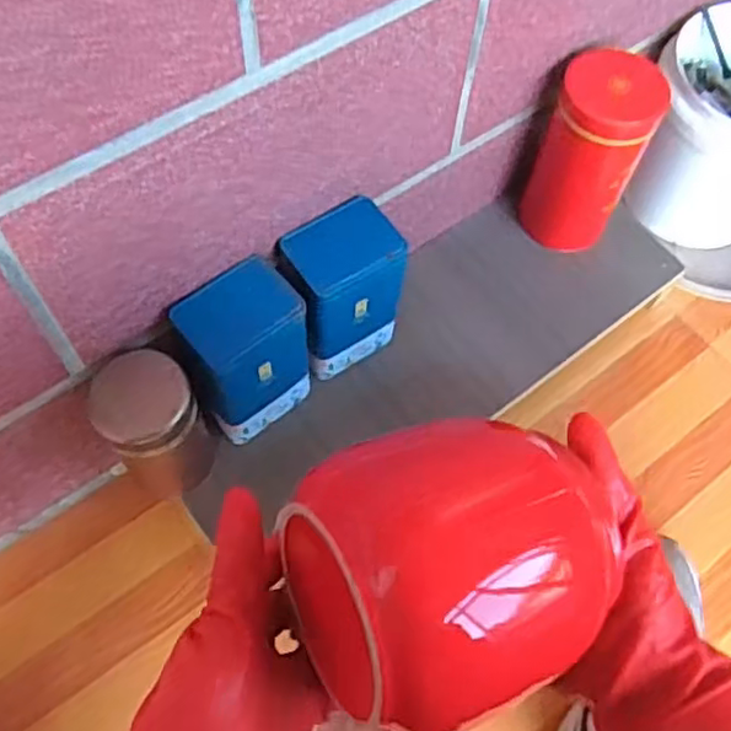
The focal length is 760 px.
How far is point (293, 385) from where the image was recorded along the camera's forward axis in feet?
2.418

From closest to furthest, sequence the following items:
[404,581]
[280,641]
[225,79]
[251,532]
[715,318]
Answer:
[404,581], [251,532], [280,641], [225,79], [715,318]

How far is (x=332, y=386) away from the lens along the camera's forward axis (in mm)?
783

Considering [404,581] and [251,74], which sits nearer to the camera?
[404,581]

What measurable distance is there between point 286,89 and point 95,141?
142 mm

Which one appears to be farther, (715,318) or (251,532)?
(715,318)

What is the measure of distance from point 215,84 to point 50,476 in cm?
42.6

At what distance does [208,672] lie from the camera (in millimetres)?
309

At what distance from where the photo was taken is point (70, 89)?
41.6cm

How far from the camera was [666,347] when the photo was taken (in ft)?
2.993

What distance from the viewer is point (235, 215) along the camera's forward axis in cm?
60.4

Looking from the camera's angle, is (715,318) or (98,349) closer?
(98,349)

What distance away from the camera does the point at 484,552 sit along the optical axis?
0.303 metres

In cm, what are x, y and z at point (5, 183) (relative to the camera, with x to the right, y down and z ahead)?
(-20.9, -10.5, 43.7)

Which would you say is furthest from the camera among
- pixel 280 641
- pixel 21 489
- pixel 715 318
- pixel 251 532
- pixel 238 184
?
pixel 715 318

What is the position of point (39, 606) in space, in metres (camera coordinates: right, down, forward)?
(-0.320, 0.236, 0.753)

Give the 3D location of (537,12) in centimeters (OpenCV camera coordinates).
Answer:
(15.1, -30.9, 66.2)

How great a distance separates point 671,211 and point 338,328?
49.7 centimetres

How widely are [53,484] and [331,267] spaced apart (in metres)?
0.350

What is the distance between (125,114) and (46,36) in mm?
77

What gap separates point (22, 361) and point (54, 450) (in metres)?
0.146

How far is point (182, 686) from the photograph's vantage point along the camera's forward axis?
306mm

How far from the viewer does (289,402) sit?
2.476ft
